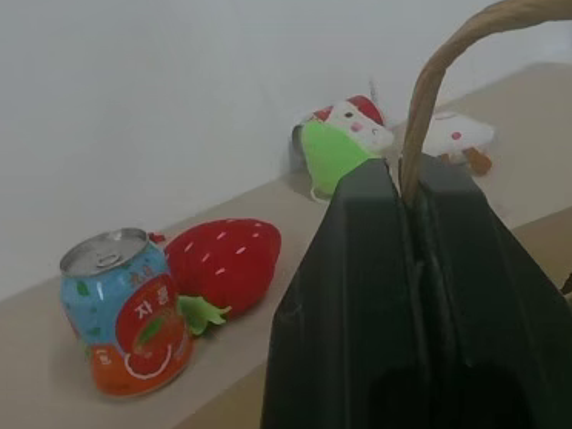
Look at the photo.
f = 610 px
Physically, the can at pixel (119, 295) is about 4 inches in length.
From the lens, the can at pixel (119, 295) is about 14 inches away.
